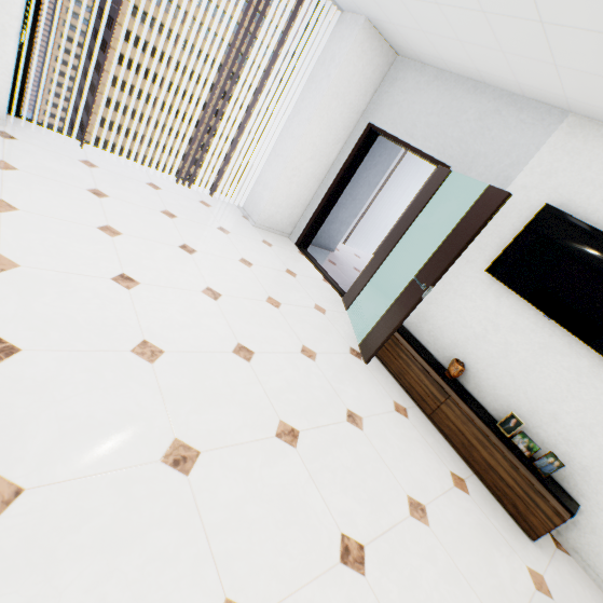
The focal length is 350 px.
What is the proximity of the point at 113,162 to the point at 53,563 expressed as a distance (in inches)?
177

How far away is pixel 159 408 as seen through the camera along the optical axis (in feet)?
6.33

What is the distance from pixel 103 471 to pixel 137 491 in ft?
0.57

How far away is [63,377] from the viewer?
177cm

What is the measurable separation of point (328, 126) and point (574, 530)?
207 inches

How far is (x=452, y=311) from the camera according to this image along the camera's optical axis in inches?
152

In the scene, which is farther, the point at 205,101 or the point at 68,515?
the point at 205,101

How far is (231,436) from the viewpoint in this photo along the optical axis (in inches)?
80.3

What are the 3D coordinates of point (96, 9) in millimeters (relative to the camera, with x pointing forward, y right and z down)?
(65080, -38471, -54876)

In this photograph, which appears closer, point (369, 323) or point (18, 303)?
point (18, 303)

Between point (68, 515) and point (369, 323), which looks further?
point (369, 323)

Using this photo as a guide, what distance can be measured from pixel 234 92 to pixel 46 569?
256 ft

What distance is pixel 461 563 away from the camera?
2.21 metres

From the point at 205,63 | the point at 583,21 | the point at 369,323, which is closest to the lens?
the point at 583,21

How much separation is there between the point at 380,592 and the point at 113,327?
7.04 feet

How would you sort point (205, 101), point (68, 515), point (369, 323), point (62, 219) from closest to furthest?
point (68, 515) < point (62, 219) < point (369, 323) < point (205, 101)

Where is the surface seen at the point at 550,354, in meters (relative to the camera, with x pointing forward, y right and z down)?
(3.20, 2.30, 0.49)

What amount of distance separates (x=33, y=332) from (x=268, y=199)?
3903 millimetres

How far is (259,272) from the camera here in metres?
4.15

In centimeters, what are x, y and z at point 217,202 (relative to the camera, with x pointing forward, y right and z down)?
(542, -132, -155)

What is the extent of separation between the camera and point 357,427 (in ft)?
9.05

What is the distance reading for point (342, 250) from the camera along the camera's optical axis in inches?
289

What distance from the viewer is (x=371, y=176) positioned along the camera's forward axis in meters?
6.00
